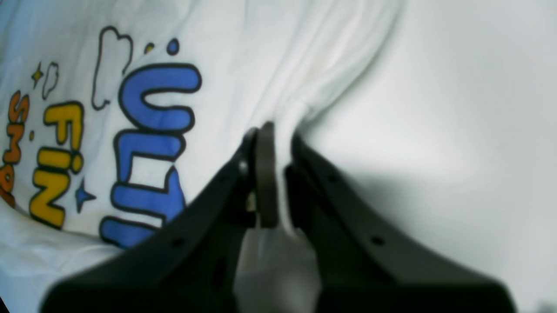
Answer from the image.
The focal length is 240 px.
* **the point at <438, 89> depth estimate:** 4.8 in.
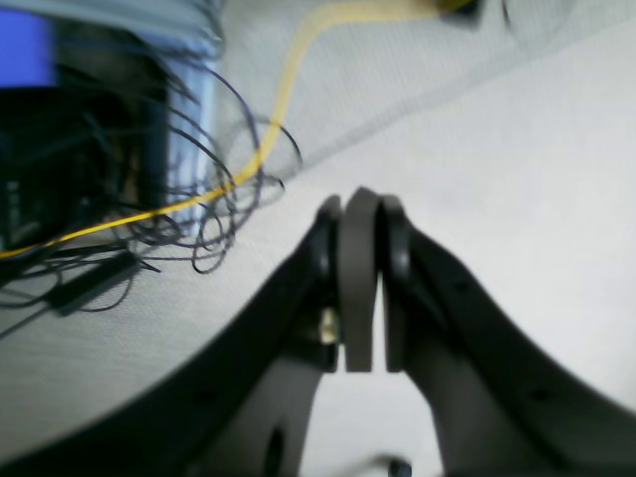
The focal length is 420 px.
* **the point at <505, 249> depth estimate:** 35.5 in.
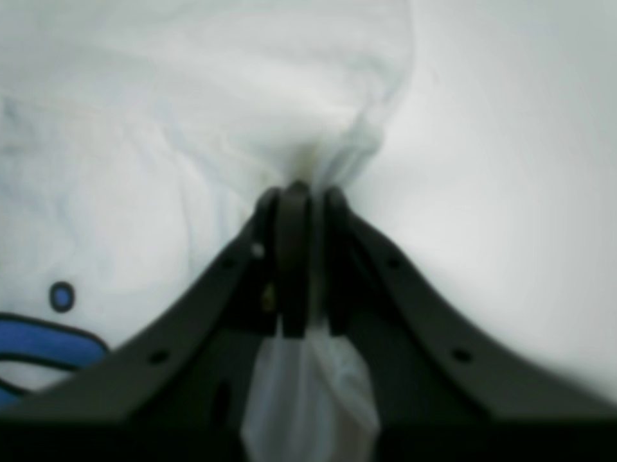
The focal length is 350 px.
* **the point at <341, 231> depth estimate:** 3.8 in.
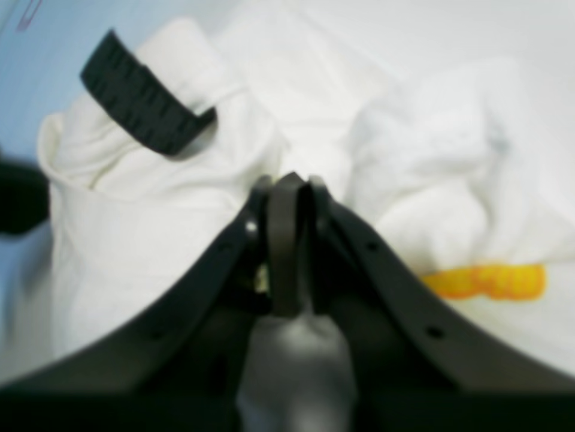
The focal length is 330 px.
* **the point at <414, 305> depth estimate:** 2.5 in.
